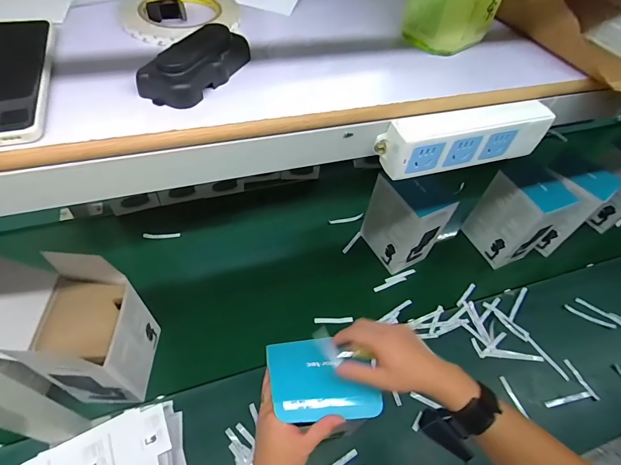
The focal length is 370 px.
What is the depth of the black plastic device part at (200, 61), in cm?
31.2
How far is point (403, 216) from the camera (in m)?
0.848
